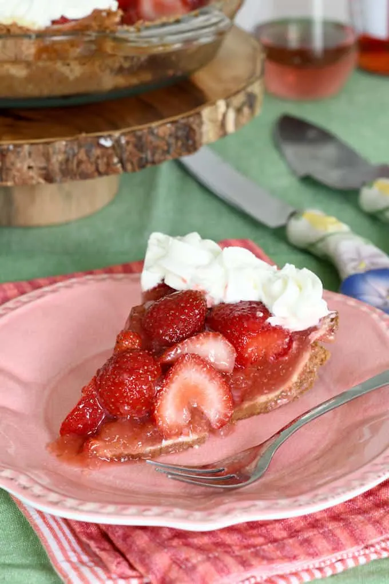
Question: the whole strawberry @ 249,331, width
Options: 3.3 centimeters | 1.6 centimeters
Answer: 3.3 centimeters

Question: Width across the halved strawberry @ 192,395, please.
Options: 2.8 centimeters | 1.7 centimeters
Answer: 2.8 centimeters

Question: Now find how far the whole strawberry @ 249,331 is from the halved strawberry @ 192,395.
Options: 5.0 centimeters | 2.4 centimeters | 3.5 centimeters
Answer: 3.5 centimeters

